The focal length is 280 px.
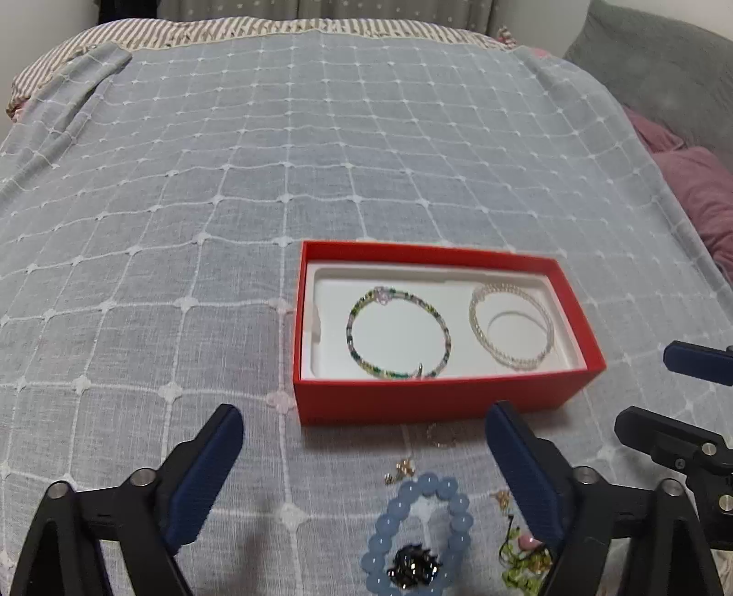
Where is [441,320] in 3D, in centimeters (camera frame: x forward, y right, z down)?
(19.6, 4.4, 0.7)

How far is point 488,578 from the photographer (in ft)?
0.424

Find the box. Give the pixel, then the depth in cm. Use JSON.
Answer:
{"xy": [431, 404], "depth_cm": 16.7}

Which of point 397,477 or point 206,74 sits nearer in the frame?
point 397,477

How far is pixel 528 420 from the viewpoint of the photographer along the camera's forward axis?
19.7cm

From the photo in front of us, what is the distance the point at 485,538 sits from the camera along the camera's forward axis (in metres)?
0.146

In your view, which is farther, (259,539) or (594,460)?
(594,460)

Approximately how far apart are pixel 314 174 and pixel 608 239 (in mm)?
387

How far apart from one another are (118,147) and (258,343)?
19.22 inches

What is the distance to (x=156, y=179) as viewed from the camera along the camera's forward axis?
330 millimetres

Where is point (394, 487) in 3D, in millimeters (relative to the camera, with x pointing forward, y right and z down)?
(164, 15, 98)

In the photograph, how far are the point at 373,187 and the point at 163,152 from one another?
0.315 meters

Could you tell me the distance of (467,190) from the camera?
1.246ft

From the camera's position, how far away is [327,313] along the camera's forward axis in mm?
190

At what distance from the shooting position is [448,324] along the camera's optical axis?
7.73 inches

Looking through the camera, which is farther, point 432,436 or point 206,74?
point 206,74

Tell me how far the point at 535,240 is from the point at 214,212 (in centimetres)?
33.8

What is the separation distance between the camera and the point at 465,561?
0.136m
